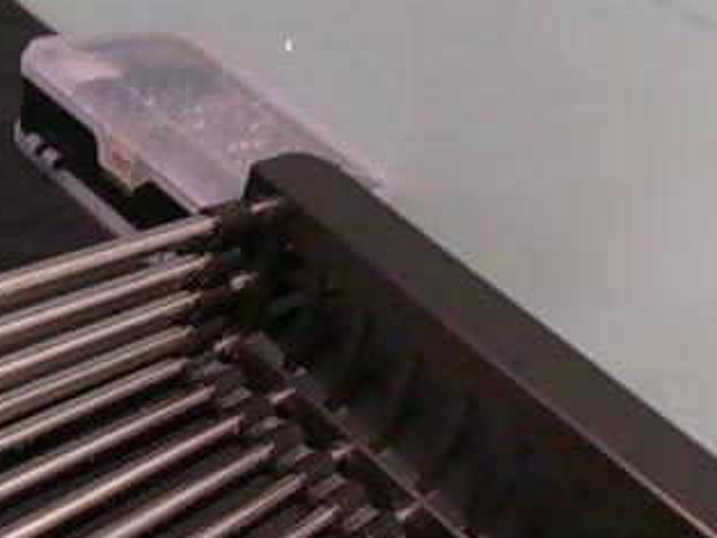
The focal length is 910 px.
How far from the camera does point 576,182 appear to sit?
1.163 ft

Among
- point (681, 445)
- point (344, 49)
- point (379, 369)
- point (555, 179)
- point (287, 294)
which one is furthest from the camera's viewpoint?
point (344, 49)

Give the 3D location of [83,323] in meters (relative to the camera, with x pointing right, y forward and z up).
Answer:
(-0.085, 0.295, -0.018)

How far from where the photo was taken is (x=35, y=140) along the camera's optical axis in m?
0.435

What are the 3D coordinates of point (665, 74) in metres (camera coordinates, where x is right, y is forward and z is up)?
(0.111, 0.317, 0.070)

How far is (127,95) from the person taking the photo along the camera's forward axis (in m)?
0.417

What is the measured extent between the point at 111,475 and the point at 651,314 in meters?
0.205

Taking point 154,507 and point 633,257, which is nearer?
point 154,507

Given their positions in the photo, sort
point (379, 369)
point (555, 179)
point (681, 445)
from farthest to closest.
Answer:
point (555, 179), point (379, 369), point (681, 445)

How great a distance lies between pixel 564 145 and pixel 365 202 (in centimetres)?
9.0

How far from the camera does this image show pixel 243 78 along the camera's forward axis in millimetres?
464

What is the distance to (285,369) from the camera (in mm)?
340

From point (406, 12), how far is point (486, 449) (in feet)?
0.654

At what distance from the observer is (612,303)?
1.171 feet

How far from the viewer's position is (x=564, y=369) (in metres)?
0.269

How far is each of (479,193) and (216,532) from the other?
184 millimetres

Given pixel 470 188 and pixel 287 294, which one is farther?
pixel 470 188

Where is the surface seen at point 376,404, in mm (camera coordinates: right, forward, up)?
(7, 316, -47)

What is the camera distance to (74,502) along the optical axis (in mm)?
277

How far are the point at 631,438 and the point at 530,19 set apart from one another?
0.177 m

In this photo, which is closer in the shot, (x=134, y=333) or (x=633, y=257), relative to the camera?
(x=134, y=333)

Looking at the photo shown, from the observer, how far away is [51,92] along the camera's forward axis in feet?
1.364

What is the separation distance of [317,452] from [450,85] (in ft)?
0.544
